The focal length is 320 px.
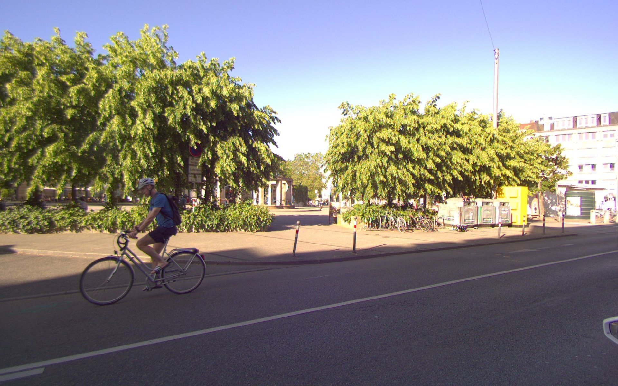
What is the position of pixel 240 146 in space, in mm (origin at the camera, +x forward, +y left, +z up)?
(13137, 2947, 1958)

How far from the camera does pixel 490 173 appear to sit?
19.3 metres

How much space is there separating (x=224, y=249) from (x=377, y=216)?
29.8ft

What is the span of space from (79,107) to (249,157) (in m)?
7.03

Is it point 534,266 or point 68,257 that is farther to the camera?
point 68,257

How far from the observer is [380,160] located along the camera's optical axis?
15.8 metres

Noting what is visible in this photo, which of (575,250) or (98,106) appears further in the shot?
(98,106)

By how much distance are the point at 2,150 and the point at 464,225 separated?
2057 centimetres

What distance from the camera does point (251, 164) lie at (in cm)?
1368

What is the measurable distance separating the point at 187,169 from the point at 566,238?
1607 centimetres

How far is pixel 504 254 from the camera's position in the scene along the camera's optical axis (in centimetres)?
919

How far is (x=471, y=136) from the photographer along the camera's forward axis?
18.2 m

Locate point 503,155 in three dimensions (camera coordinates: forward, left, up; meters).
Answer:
(20.20, -12.23, 2.45)

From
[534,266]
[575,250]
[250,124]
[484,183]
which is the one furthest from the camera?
[484,183]

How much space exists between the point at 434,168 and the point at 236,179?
444 inches

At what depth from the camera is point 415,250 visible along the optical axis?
1014cm

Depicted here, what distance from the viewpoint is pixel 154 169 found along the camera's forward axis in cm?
1296

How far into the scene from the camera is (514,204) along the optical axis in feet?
63.9

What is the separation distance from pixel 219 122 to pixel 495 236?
12.8 meters

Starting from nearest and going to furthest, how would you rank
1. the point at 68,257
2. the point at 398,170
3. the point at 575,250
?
the point at 68,257 → the point at 575,250 → the point at 398,170

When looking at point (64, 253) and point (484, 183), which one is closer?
point (64, 253)

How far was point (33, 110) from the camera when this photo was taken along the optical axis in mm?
10897

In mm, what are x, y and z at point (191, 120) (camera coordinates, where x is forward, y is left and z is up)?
(12762, 4823, 2889)
